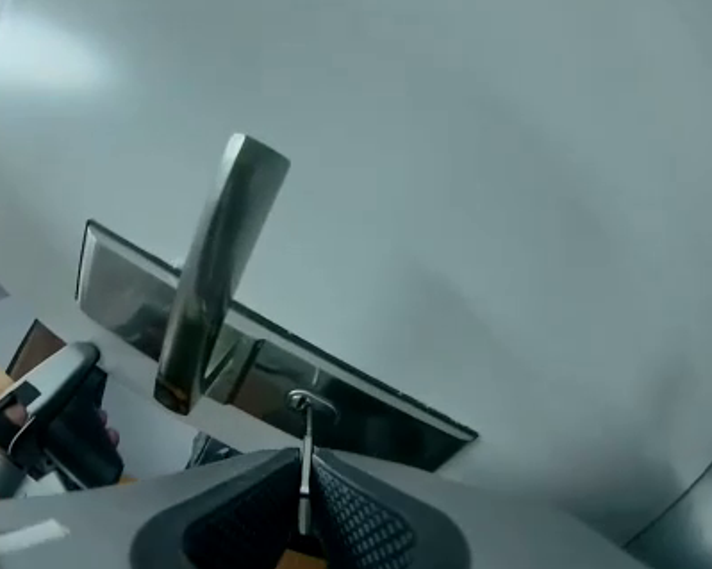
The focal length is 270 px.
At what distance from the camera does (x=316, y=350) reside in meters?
0.162

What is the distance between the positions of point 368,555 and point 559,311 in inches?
6.93

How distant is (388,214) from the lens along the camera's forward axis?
0.473 ft

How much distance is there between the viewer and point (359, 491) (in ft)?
0.223

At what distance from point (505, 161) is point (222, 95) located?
158 millimetres

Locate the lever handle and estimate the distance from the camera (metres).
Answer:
(215, 275), 0.091 metres

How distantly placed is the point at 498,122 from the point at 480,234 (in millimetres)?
63

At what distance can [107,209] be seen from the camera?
13.6 cm

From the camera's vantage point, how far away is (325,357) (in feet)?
0.536

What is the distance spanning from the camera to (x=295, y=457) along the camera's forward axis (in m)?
0.089

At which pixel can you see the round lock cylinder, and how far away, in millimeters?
(311, 400), 169 millimeters

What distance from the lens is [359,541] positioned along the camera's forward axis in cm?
6.3

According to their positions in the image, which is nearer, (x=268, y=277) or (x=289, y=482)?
(x=289, y=482)

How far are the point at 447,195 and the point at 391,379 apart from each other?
11.5 centimetres

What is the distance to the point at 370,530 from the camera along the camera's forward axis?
61 mm

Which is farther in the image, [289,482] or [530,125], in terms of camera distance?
[530,125]

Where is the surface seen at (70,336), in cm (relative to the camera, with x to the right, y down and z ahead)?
(-24.8, 3.7, 15.7)

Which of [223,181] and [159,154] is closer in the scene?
[223,181]

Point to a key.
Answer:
[307,466]

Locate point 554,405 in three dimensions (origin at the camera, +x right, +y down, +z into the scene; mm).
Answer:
(160, 90, 179)
